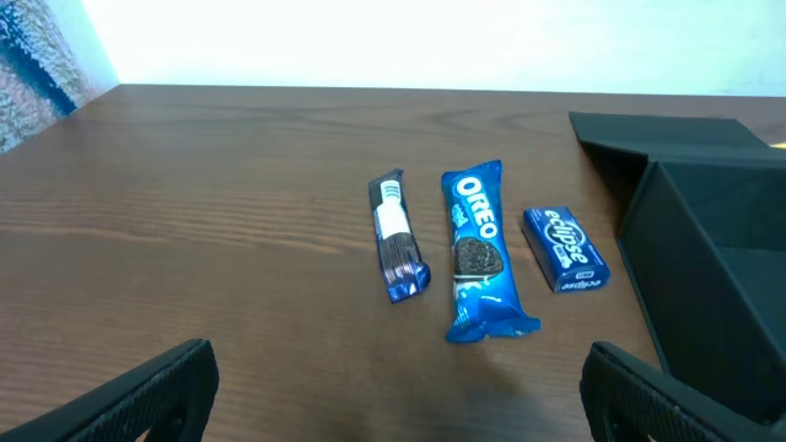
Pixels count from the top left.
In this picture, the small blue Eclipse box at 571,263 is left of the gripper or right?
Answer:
right
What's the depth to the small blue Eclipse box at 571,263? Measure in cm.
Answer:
28.8 cm
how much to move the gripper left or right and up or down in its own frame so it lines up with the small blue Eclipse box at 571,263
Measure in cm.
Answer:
right: 12.8 cm and down: 8.2 cm
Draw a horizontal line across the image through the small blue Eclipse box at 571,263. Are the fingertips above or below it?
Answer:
below
